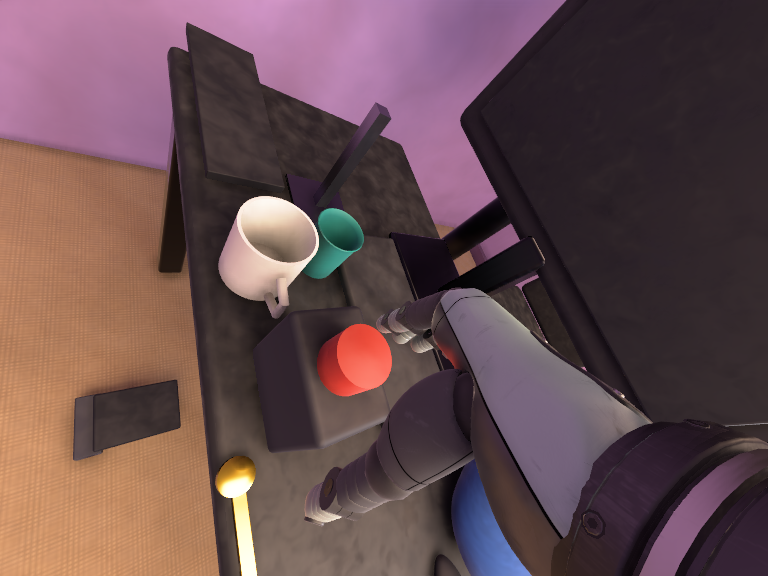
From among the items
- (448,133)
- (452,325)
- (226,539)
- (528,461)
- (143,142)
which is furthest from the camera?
(448,133)

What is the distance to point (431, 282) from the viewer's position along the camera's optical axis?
2.135 feet

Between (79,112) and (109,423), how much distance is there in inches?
38.15

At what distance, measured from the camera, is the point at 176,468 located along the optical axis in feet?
2.754

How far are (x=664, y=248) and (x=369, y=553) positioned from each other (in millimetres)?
533

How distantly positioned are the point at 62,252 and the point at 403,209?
1.063 meters

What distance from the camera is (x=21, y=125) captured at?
909 mm

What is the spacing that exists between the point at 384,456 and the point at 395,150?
89.7cm

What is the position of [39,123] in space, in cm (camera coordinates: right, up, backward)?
(-110.0, 52.5, -91.8)

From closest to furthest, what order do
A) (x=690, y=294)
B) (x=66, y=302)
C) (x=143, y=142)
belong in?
(x=690, y=294), (x=66, y=302), (x=143, y=142)

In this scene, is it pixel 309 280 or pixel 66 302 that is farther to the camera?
pixel 66 302

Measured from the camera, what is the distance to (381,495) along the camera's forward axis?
0.107 metres

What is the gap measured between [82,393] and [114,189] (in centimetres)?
72.1

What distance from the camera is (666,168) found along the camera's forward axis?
36.0 cm

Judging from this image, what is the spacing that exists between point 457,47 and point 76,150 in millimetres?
1443

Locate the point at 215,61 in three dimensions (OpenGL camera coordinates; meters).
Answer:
(-0.318, 0.427, -0.542)

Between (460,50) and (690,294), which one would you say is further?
(460,50)

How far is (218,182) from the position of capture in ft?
1.495

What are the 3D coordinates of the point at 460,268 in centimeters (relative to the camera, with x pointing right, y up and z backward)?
(61.7, 15.7, -231.8)

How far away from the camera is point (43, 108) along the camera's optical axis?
0.886 m

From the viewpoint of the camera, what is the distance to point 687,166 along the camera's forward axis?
0.347m

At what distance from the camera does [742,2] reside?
313 mm

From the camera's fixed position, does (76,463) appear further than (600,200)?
Yes
